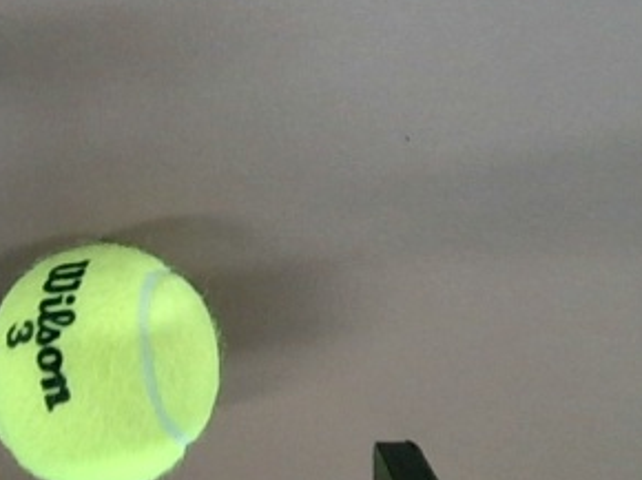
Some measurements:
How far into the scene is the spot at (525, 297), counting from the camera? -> Approx. 29.8 centimetres.
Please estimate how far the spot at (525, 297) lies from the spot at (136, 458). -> Approx. 14.0 centimetres.
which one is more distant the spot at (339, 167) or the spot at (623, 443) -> The spot at (623, 443).
